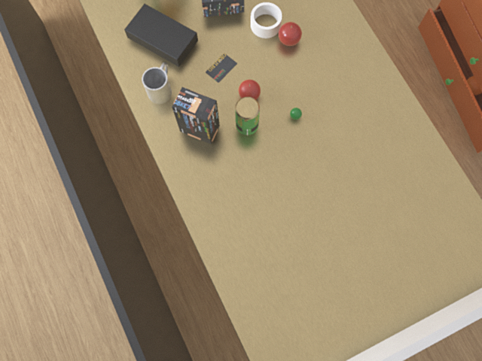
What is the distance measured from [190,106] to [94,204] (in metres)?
0.418

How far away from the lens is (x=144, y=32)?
149.3 cm

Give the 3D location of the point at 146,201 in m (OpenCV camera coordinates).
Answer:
(-0.396, 0.090, 2.124)

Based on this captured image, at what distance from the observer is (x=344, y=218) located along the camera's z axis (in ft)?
4.542

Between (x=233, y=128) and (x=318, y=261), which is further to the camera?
(x=233, y=128)

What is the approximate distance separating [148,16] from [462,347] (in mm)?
1663

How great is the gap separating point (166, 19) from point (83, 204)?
0.608 metres

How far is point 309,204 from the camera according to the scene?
139.6 centimetres

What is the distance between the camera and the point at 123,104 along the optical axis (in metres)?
2.246

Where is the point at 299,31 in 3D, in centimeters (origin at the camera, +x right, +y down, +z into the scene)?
(17.1, -43.7, 148.2)

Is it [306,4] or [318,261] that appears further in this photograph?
[306,4]

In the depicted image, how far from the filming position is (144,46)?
4.986 ft

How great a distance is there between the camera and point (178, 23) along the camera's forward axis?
1.500 meters

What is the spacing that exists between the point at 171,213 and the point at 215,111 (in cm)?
86.6

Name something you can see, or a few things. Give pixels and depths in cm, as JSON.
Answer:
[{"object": "box", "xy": [161, 34], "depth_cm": 149.0}]

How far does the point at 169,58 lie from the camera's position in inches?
58.86

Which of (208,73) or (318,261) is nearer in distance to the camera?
(318,261)

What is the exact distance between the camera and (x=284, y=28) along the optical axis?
4.854 feet
